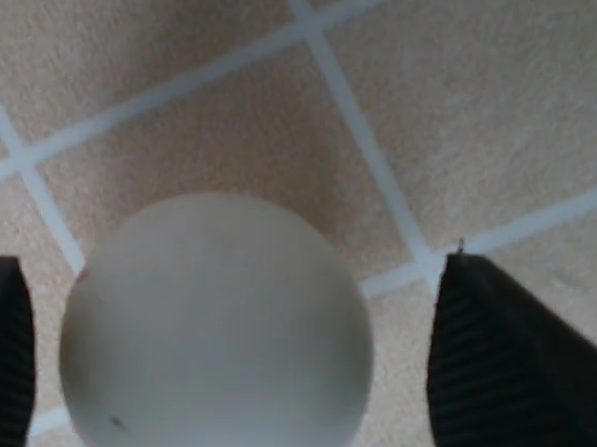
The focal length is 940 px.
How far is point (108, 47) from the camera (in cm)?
13.6
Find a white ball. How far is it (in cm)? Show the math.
Position in the image: (218, 337)
Edges: (63, 323), (370, 323)
Apparent size = 370 - 63 = 307 px
True size ≈ 3.7 cm
Depth = focal length × true size / apparent size = 940 × 3.7 / 307 = 11.3 cm
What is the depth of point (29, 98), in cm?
13.8
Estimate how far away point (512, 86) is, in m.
0.13
